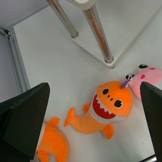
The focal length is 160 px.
Q: How far is it from the fingertips to the orange shark near (109,108)?
A: 11.7 in B: 17.3 in
A: A
